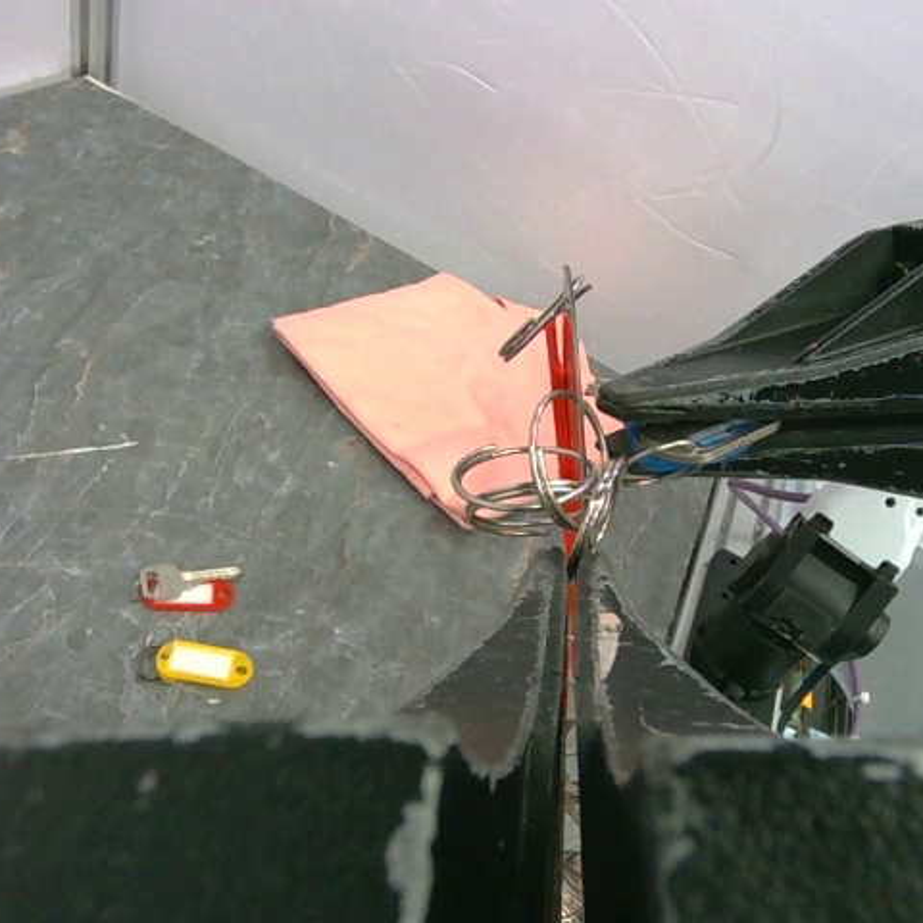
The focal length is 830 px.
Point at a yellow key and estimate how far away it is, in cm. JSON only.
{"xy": [193, 662], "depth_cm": 43.9}
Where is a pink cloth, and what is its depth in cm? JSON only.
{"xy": [397, 347], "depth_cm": 66.1}
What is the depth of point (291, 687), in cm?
45.8
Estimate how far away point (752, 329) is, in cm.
17.3
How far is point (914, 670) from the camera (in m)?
0.67
